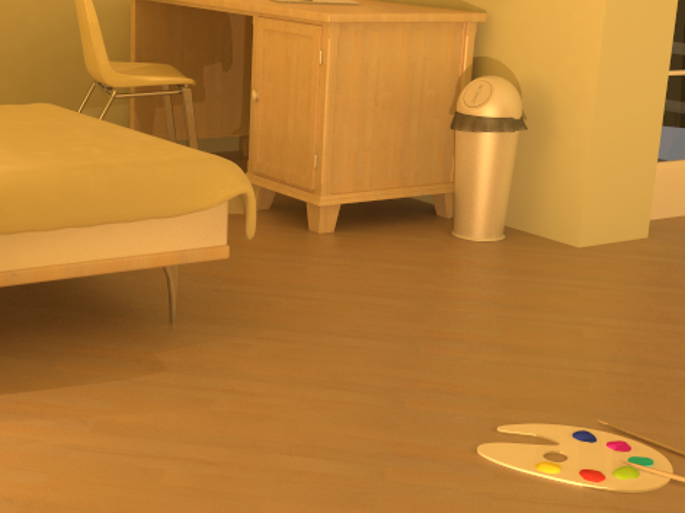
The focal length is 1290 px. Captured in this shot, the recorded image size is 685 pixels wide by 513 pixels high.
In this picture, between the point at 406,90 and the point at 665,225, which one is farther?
the point at 665,225

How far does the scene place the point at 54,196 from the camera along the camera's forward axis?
2.87 m

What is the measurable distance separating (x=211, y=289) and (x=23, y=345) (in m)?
0.69

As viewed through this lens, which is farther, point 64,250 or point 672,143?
point 672,143

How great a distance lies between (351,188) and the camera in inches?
172

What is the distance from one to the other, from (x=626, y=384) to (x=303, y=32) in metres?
1.80

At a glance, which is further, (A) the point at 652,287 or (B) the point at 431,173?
(B) the point at 431,173

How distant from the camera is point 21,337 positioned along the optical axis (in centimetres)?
308

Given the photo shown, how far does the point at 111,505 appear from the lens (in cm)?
222

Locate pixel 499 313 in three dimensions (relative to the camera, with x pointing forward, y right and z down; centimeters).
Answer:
(351, 42, 15)

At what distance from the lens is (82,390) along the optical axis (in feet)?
9.04

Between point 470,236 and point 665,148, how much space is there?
3.04ft

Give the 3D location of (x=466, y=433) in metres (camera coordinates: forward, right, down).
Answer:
(2.65, 0.25, 0.36)

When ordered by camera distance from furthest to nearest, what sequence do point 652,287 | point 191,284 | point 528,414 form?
point 652,287
point 191,284
point 528,414

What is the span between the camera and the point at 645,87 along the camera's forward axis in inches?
170

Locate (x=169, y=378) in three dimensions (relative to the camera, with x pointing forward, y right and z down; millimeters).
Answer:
(2861, -387, 273)

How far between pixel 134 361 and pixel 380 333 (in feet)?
2.16

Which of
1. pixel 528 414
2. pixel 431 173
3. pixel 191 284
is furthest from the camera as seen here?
pixel 431 173

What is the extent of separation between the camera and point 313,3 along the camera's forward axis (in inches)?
180

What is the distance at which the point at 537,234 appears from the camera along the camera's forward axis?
446cm

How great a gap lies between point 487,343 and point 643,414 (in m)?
0.53

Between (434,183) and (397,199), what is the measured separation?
14.0 inches

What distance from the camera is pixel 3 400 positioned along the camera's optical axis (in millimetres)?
2671
